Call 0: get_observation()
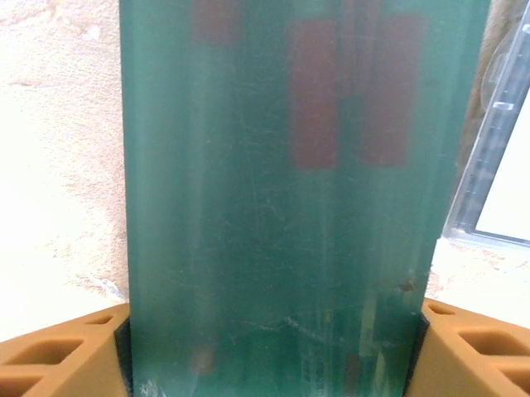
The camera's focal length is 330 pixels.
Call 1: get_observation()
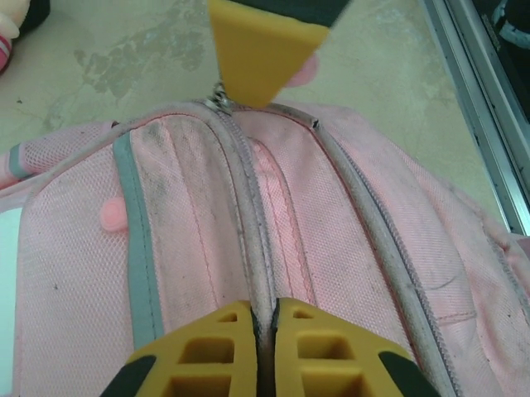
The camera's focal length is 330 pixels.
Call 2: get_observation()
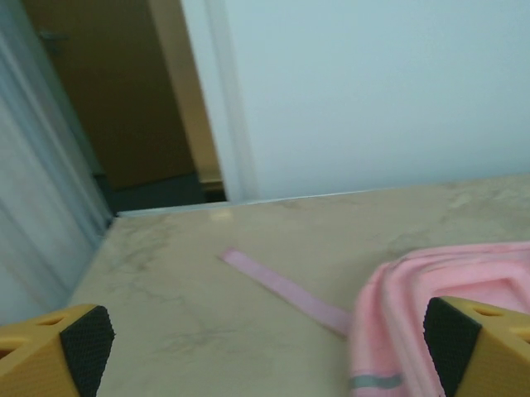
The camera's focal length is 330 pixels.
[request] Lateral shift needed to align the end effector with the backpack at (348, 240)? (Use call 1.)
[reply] It's 0.027 m right.
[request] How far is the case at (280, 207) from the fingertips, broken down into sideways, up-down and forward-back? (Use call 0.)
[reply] Roughly 0.002 m right, 0.041 m up and 0.010 m back.
